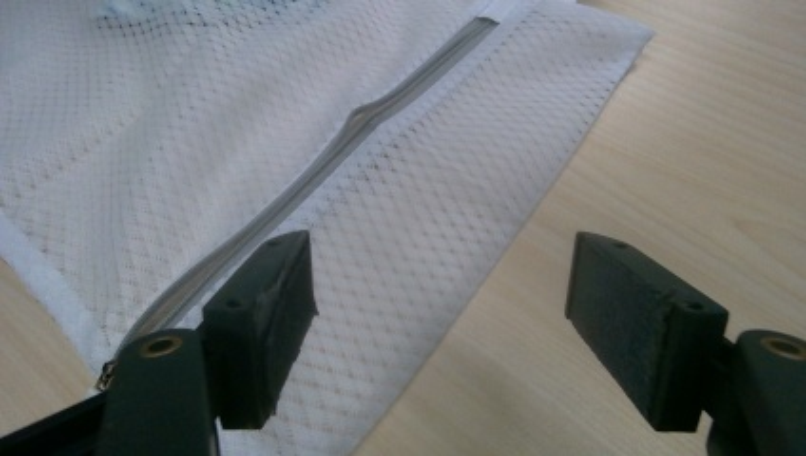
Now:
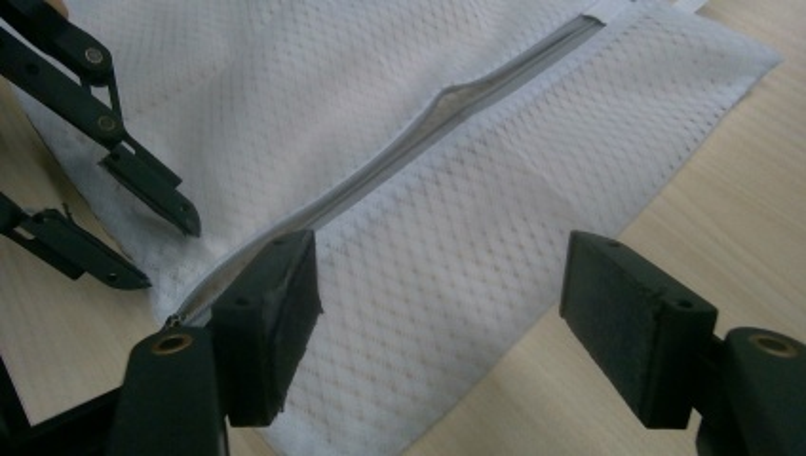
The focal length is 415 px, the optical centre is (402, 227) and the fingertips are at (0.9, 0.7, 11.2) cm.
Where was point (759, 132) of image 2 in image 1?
[647, 98]
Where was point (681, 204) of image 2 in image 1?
[587, 173]
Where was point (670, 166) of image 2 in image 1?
[572, 140]
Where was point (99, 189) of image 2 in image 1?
[24, 256]
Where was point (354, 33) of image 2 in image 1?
[262, 61]
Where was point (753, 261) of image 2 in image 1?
[658, 214]
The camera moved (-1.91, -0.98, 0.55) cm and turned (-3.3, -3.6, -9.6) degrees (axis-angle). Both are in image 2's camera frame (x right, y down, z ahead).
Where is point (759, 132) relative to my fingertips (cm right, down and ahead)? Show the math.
Match in image 1: (647, 98)
Lens distortion: small
Corrected for the turn = (647, 98) rotated by (3.3, 3.6, 9.6) degrees = (710, 113)
Parallax in x = 710 - 759 = -49 px
Pixels from centre = 710 - 402 = 308 px
Depth = (focal length * move right - pixels from centre * move ahead) / parallax = (415 * (-1.91) - 308 * 0.55) / (-49) = (-792.65 - 169.4) / (-49) = -962.05 / (-49) = 19.6 cm
Right of the camera ~ 17.1 cm
Down from the camera ~ -4.6 cm
Offset = (right, down, depth) - fingertips = (17.1, -4.6, 19.6) - (0.9, 0.7, 11.2) = (16.2, -5.3, 8.4) cm
Between the fingers? no
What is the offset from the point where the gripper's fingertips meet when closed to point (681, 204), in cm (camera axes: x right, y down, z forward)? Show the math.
Match in image 1: (587, 173)
Lens distortion: small
Corrected for the turn = (587, 173) rotated by (3.3, 3.6, 9.6) degrees = (629, 182)
Parallax in x = 629 - 681 = -52 px
Pixels from centre = 629 - 402 = 227 px
Depth = (focal length * move right - pixels from centre * move ahead) / parallax = (415 * (-1.91) - 227 * 0.55) / (-52) = (-792.65 - 124.85) / (-52) = -917.5 / (-52) = 17.6 cm
Right of the camera = (x - centre x) * depth / focal length = (681 - 402) * 17.6 / 415 = 11.8 cm
Down from the camera = (y - centre y) * depth / focal length = (204 - 227) * 17.6 / 415 = -1.0 cm
Offset = (right, down, depth) - fingertips = (11.8, -1.0, 17.6) - (0.9, 0.7, 11.2) = (10.9, -1.7, 6.4) cm
Between the fingers? no
